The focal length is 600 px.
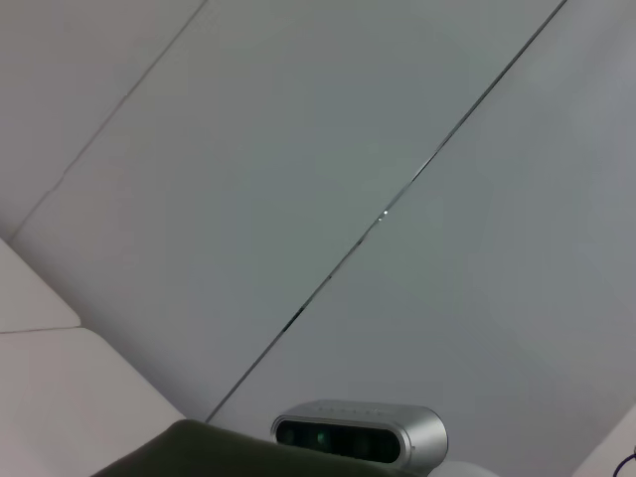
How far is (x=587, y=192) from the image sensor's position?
791 millimetres

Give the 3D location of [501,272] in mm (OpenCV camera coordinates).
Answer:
(249, 40, 799)

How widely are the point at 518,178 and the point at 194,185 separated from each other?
1.455 ft

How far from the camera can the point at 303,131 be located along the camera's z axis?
846 mm

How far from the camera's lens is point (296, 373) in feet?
2.703

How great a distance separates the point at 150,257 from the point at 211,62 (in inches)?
11.54

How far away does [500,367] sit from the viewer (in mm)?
792

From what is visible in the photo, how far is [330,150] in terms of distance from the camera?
83.9cm

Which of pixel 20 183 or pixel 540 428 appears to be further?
pixel 20 183

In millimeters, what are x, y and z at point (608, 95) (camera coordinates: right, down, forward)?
(386, -191, 795)

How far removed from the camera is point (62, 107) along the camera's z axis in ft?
2.943

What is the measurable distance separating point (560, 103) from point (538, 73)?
51 millimetres

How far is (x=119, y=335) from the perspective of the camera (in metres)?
0.859

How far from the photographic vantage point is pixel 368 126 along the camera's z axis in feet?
2.737

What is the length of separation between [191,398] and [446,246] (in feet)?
1.332

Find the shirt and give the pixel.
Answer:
(220,452)

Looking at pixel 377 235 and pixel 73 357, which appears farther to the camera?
pixel 377 235
